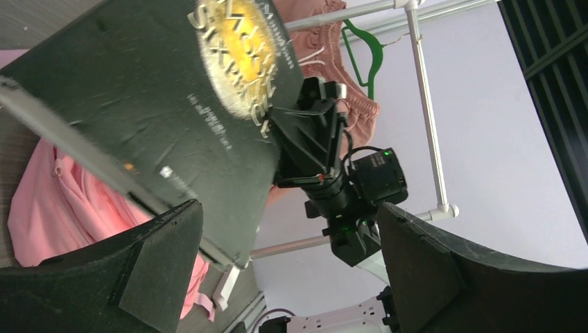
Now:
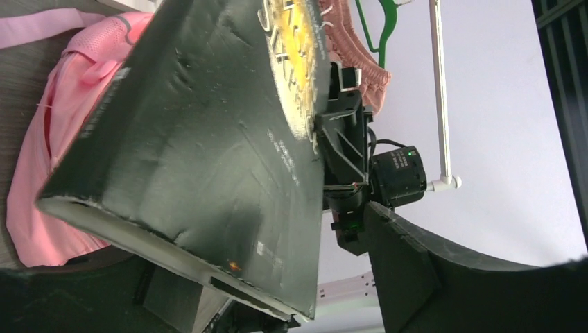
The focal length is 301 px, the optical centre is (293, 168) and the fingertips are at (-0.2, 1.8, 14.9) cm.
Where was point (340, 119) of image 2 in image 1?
[308, 120]
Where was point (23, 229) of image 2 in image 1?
[22, 226]
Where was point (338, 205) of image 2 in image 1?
[324, 207]
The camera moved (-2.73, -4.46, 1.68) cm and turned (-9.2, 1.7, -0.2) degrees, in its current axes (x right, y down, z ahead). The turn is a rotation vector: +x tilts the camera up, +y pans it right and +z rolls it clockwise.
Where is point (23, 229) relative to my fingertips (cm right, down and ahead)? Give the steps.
In image 1: (22, 226)
Lens distortion: small
Without the rotation = (22, 226) rotated by (9.2, -1.7, 0.2) degrees = (10, 177)
Parallax in y = 177 - 229 = -52 px
Pixels from centre = 177 - 168 = 9 px
Depth = (focal length * move down - pixels from centre * move ahead) / parallax = (301 * (-4.46) - 9 * 1.68) / (-52) = (-1342.46 - 15.12) / (-52) = -1357.58 / (-52) = 26.1 cm
Right of the camera ≈ -23.8 cm
Down from the camera ≈ 5.4 cm
Offset = (right, down, depth) - fingertips = (-23.8, 5.4, 26.1) - (-0.2, 1.8, 14.9) = (-23.6, 3.6, 11.2) cm
Would the fingertips close on that exact spot? no
